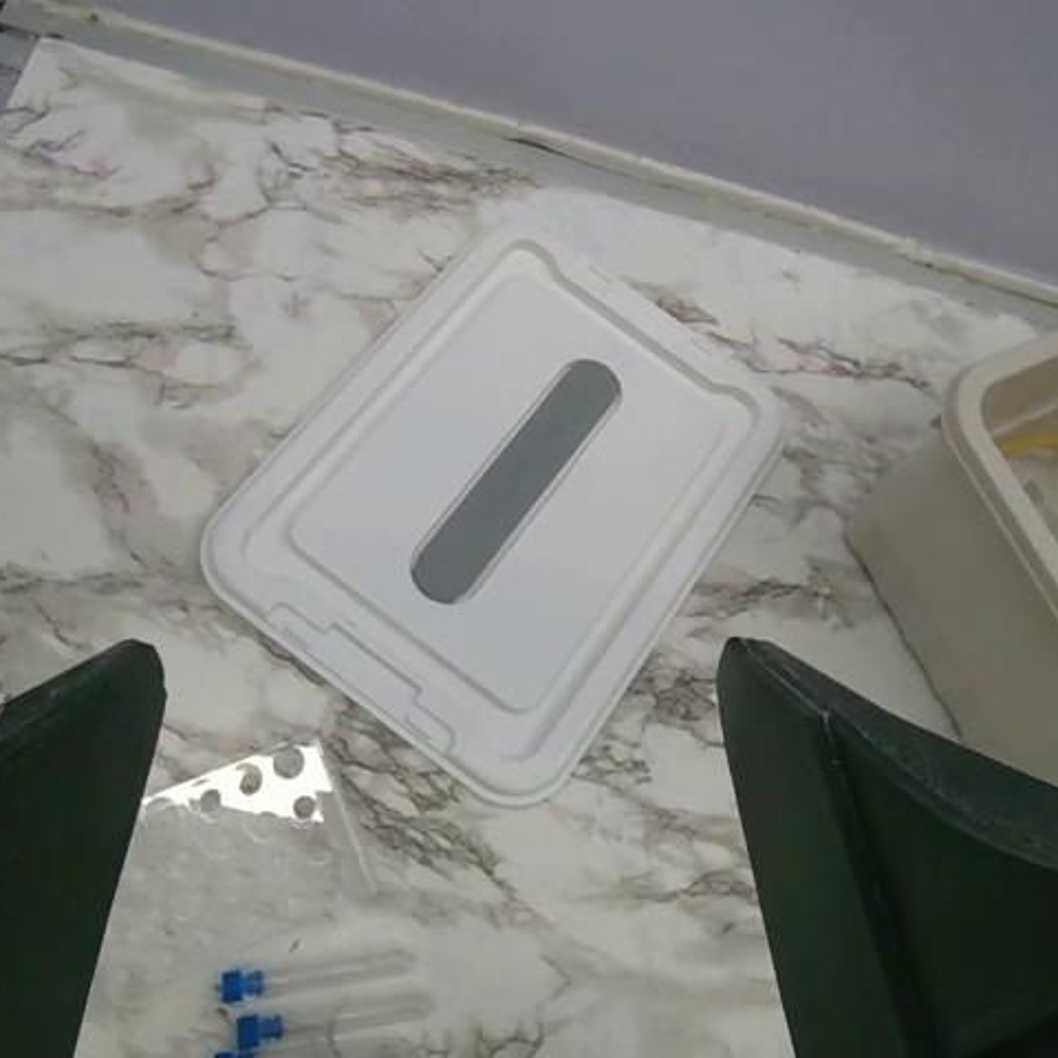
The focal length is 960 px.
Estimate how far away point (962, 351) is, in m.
0.614
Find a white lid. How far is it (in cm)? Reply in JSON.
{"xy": [519, 472], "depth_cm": 50.9}
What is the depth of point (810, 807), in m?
0.110
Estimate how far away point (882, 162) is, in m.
0.592
